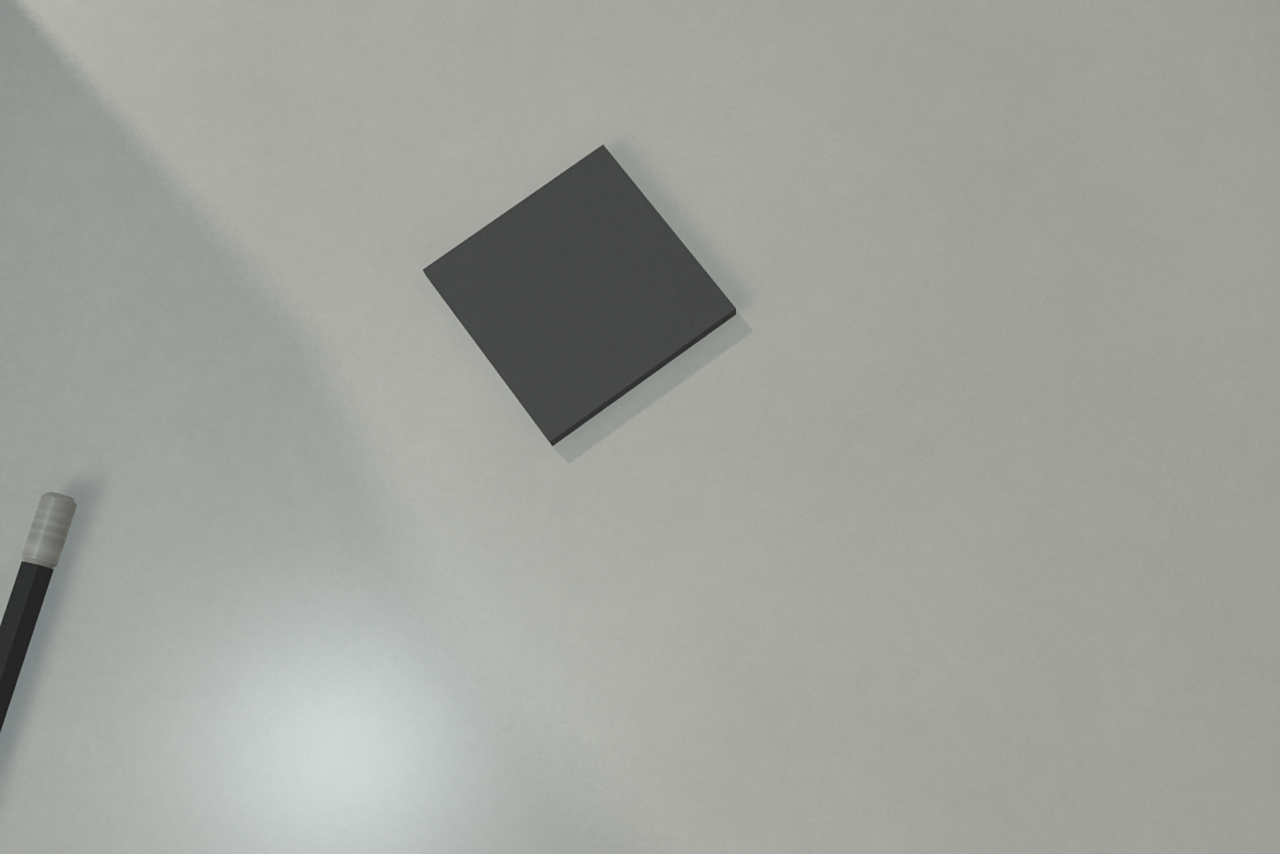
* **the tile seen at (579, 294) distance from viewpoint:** 29.9 cm
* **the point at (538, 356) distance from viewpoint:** 29.6 cm
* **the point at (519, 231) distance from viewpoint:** 30.4 cm
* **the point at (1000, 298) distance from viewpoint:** 29.7 cm
